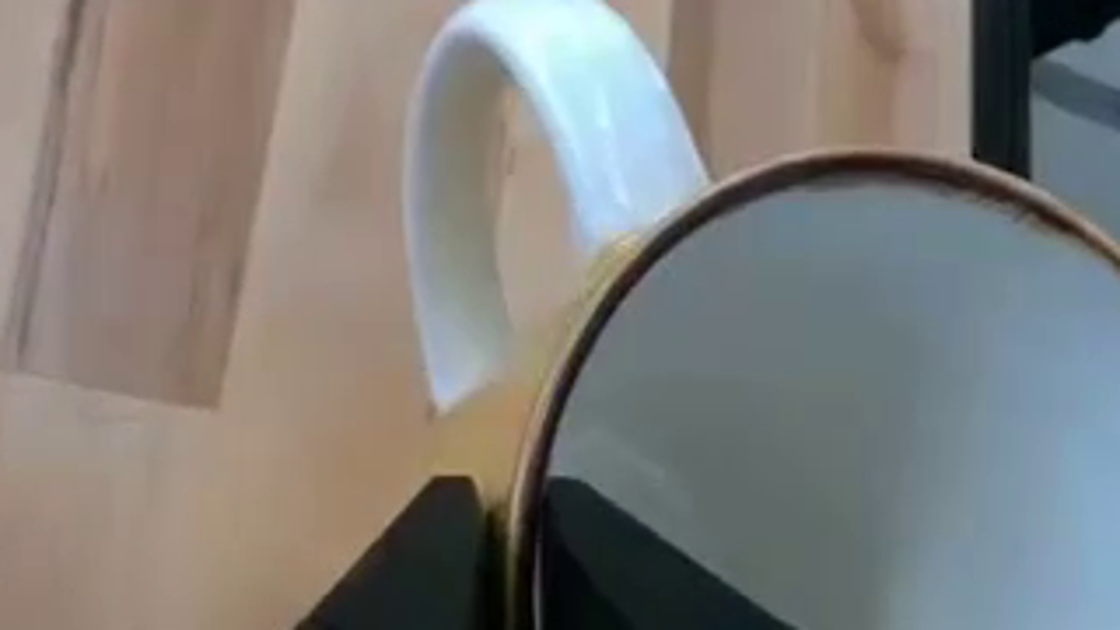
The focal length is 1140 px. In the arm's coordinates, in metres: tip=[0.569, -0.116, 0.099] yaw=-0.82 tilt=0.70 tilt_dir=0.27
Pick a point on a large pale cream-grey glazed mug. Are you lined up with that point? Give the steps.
Large pale cream-grey glazed mug: pixel (887, 544)
Where the gripper would land, going straight down: (267, 585)
Gap right in the picture ≈ 0.048 m
Gap up in the picture ≈ 0.000 m
Picture right, in the arm's axes = (cos(yaw), sin(yaw)) = (cos(-0.82), sin(-0.82)) = (0.682, -0.731)
Picture up, in the arm's axes = (-sin(yaw), cos(yaw)) = (0.731, 0.682)
Move = gap right × picture right + gap up × picture up = 0.048 × (0.682, -0.731) + 0.000 × (0.731, 0.682) = (0.033, -0.035) m
New position = tip + move = (0.569, -0.116) + (0.033, -0.035) = (0.602, -0.151) m
Length of the move = √(0.033² + (-0.035)²) = 0.048 m
Lined up (within 0.02 m)? 0.048 ≥ 0.02, so no
